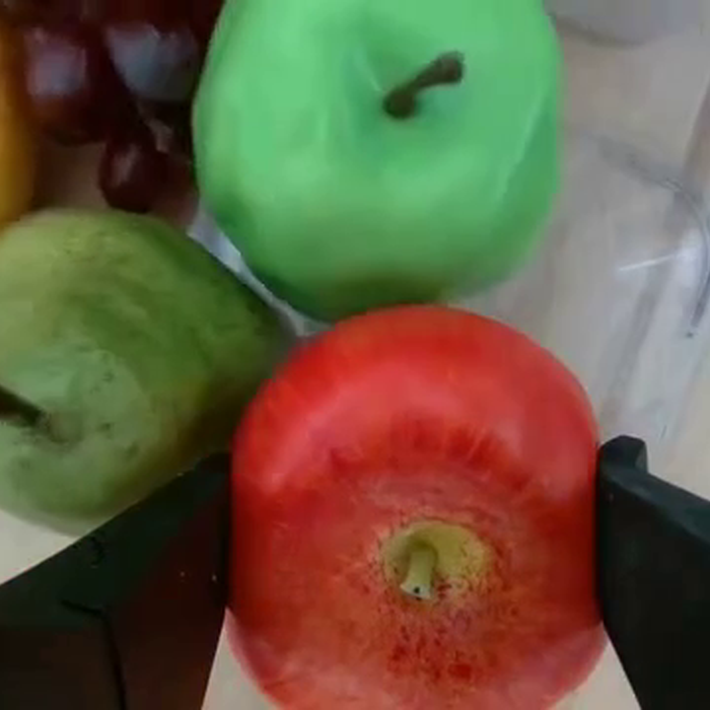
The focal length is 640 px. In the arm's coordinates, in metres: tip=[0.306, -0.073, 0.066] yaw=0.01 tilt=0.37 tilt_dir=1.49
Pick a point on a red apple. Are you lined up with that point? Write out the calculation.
Red apple: at (415, 515)
Where the gripper would land: (399, 472)
Error right in the image ~ 0.000 m
Error up in the image ~ -0.004 m
Image right, in the arm's axes = (cos(yaw), sin(yaw)) = (cos(0.01), sin(0.01)) = (1.000, 0.010)
Image up, in the arm's axes = (-sin(yaw), cos(yaw)) = (-0.010, 1.000)
Move = error right * image right + error up * image up = 0.000 * (1.000, 0.010) + (-0.004) * (-0.010, 1.000) = (0.000, -0.004) m
New position = tip + move = (0.306, -0.073) + (0.000, -0.004) = (0.306, -0.077) m
Distance to move = sqrt(0.000**2 + (-0.004)**2) = 0.004 m
Lined up (within 0.02 m)? 0.004 < 0.02, so yes
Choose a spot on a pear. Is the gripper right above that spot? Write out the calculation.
Pear: at (81, 365)
Where the gripper would land: (399, 472)
Error right in the image ~ -0.053 m
Error up in the image ~ 0.019 m
Image right, in the arm's axes = (cos(yaw), sin(yaw)) = (cos(0.01), sin(0.01)) = (1.000, 0.010)
Image up, in the arm's axes = (-sin(yaw), cos(yaw)) = (-0.010, 1.000)
Move = error right * image right + error up * image up = -0.053 * (1.000, 0.010) + 0.019 * (-0.010, 1.000) = (-0.053, 0.018) m
New position = tip + move = (0.306, -0.073) + (-0.053, 0.018) = (0.253, -0.055) m
Distance to move = sqrt((-0.053)**2 + 0.018**2) = 0.056 m
Lined up (within 0.02 m)? 0.056 >= 0.02, so no
